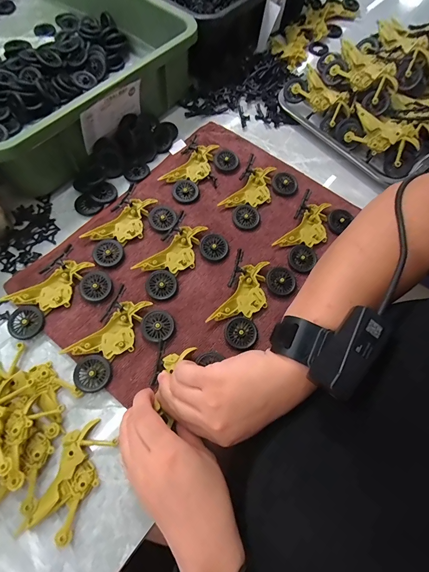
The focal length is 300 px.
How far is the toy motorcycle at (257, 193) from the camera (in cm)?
42.8
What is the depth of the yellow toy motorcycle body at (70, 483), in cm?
28.4
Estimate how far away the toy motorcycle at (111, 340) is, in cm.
33.2
